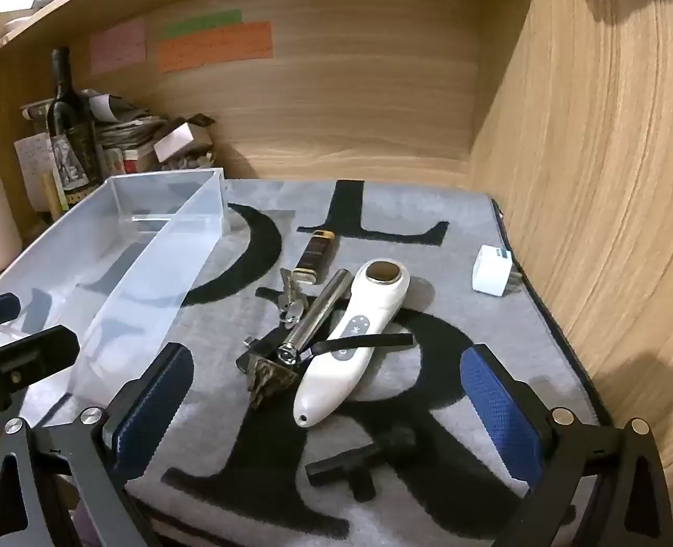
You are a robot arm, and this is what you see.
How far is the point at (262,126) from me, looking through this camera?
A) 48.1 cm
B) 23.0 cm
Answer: A) 48.1 cm
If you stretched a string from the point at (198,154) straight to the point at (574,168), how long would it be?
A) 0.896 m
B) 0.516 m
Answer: B) 0.516 m
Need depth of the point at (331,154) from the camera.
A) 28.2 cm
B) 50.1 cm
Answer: B) 50.1 cm
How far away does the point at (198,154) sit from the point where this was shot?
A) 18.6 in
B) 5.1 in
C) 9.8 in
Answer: A) 18.6 in
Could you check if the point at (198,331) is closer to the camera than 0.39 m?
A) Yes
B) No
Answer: A) Yes
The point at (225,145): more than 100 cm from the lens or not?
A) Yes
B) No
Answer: B) No
